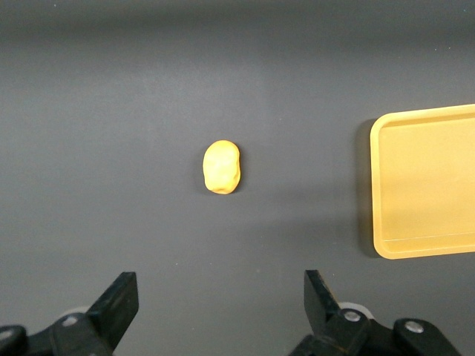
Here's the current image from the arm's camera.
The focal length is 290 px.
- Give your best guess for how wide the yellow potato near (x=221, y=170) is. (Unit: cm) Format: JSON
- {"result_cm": 6.2}
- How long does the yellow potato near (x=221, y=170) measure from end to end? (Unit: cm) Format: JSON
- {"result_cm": 9.2}
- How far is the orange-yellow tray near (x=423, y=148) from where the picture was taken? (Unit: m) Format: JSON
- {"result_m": 0.513}
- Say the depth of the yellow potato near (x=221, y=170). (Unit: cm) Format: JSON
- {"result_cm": 48.3}
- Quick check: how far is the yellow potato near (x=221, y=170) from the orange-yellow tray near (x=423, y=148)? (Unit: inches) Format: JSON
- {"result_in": 14.3}
